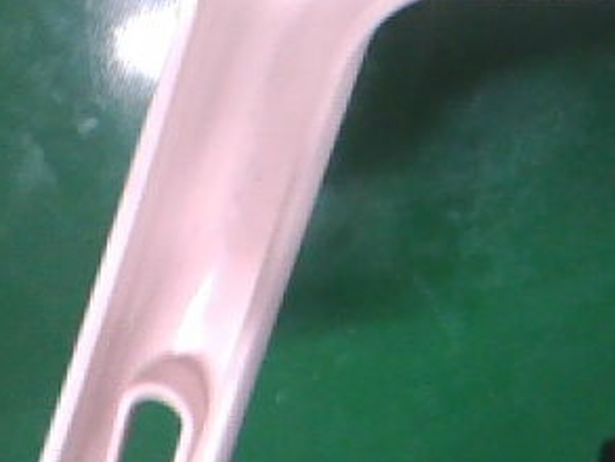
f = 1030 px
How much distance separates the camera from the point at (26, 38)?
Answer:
About 24.7 cm.
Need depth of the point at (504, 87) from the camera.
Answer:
About 22.4 cm.
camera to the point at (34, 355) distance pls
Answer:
About 28.6 cm.
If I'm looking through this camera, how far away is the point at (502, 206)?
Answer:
About 23.6 cm.
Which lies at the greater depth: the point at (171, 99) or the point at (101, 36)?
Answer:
The point at (101, 36).
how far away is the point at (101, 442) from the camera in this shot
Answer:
About 18.1 cm.
